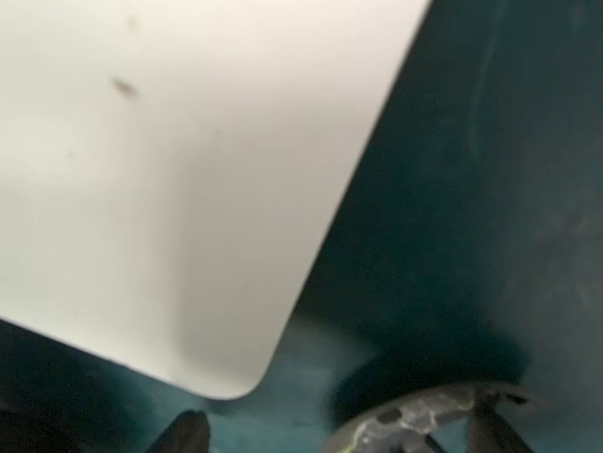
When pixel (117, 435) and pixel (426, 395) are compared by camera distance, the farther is pixel (117, 435).
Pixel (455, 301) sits 8cm from the camera.
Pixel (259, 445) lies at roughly 11cm from the camera.
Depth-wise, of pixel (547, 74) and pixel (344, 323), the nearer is pixel (547, 74).
